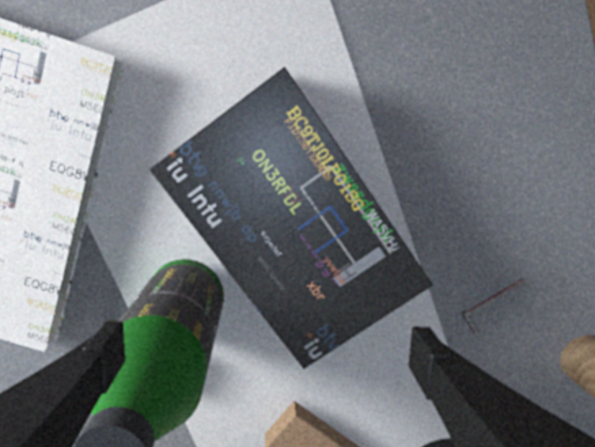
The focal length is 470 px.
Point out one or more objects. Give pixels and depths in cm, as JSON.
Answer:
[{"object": "hex key", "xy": [487, 302], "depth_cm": 38.0}, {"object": "box", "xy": [291, 220], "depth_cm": 31.2}, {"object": "bottle", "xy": [152, 374], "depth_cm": 21.4}]

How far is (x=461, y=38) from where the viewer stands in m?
0.343

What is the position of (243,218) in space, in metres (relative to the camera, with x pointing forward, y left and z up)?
(0.309, 0.036, 0.003)

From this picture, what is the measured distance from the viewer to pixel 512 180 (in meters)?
0.366

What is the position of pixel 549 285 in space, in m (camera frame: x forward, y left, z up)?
(0.385, -0.195, -0.049)

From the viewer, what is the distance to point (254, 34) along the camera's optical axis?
33.1cm

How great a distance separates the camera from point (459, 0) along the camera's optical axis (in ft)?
1.110

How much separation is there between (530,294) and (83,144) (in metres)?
0.353

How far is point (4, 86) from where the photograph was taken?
303mm

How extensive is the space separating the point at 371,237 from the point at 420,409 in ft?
0.573

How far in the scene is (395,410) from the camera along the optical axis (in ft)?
1.304

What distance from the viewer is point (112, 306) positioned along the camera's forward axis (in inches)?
14.34

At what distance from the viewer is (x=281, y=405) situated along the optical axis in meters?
0.390
